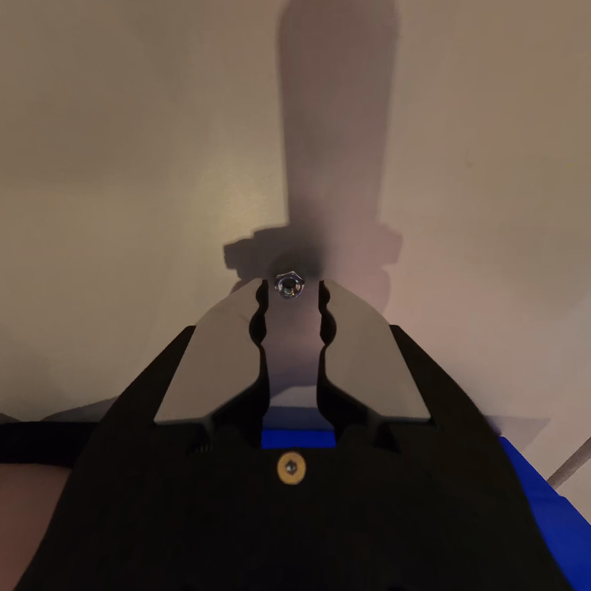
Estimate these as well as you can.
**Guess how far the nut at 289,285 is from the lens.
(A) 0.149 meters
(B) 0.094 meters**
(A)

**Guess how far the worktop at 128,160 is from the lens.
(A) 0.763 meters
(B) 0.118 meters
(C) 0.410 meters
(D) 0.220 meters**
(B)

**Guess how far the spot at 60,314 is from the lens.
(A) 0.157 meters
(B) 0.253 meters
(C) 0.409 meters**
(A)

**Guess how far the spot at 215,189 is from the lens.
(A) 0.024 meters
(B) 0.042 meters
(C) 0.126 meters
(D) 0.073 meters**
(C)

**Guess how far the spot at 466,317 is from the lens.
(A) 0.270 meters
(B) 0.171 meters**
(B)

